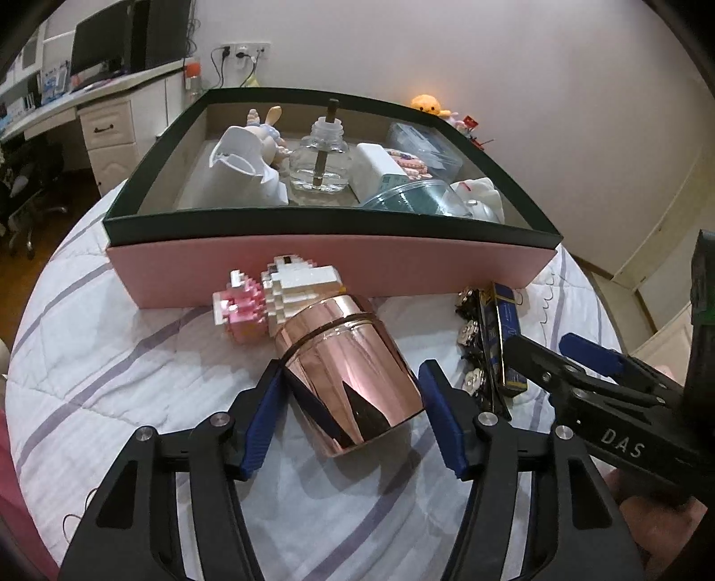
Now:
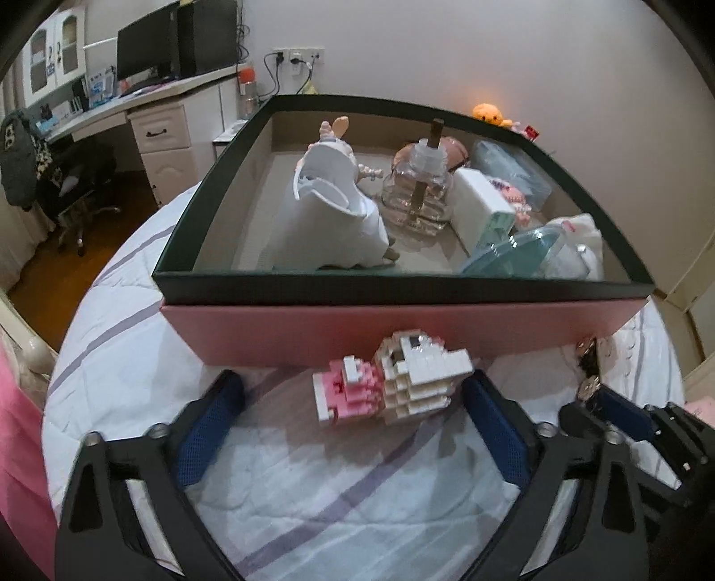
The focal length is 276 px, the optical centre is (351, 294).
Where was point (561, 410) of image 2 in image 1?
[462, 345]
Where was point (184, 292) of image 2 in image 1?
[125, 236]
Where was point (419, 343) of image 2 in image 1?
[291, 261]
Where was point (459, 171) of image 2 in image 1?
[360, 144]
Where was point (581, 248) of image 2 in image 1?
[473, 202]
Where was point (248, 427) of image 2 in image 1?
[169, 354]
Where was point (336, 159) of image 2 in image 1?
[247, 138]
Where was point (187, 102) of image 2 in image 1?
[134, 97]
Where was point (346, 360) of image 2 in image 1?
[233, 273]
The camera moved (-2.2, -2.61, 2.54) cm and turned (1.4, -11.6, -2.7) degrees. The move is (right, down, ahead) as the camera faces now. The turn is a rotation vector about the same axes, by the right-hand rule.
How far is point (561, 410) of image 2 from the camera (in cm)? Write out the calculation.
Match in image 1: (462, 345)
Lens distortion: too large to triangulate
Depth by eye: about 10.7 cm
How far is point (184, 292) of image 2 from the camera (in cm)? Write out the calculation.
Match in image 1: (125, 236)
Lens distortion: too large to triangulate
Depth by eye: about 7.4 cm
